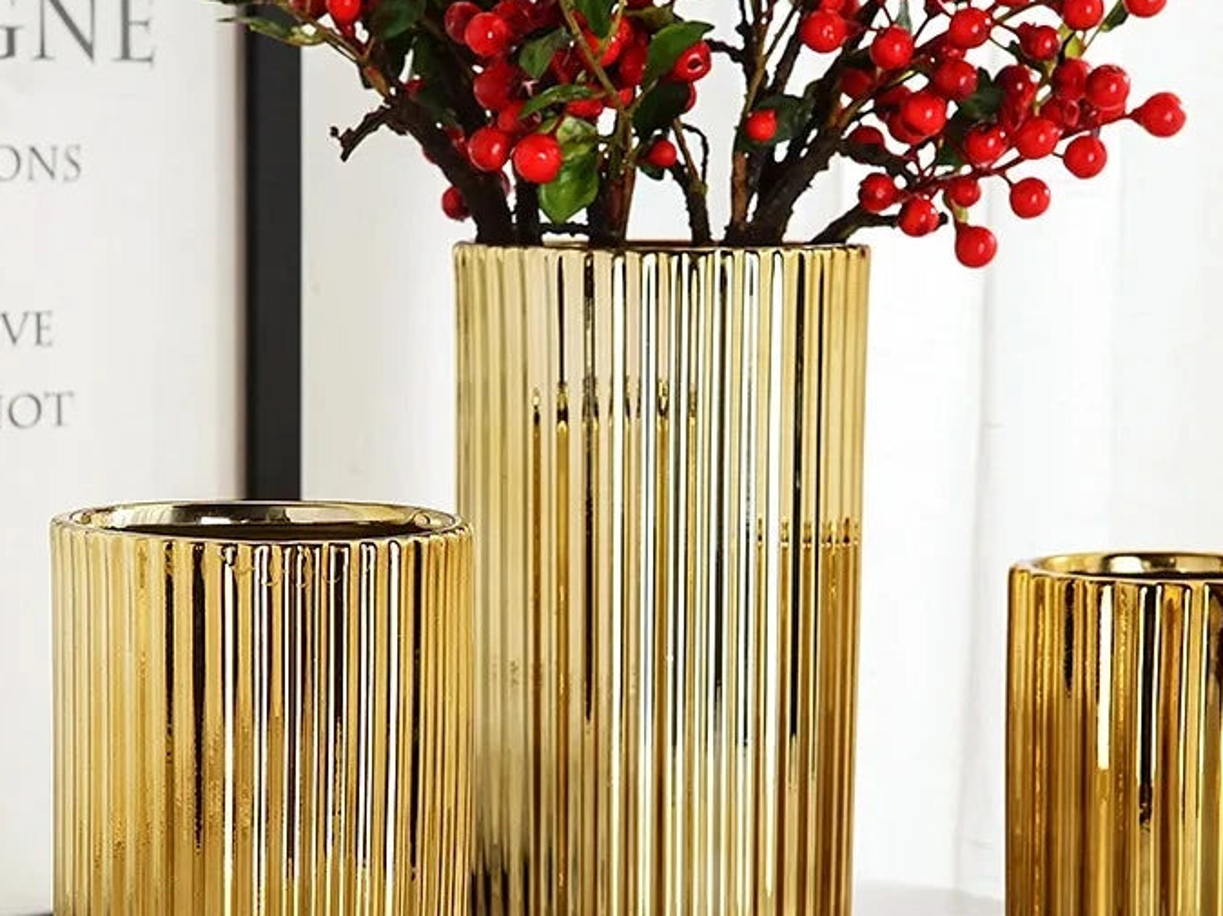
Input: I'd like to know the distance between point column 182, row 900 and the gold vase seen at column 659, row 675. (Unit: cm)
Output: 21.0
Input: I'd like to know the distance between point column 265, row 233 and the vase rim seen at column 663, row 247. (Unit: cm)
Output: 29.9
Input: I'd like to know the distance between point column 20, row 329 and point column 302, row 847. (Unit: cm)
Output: 40.9
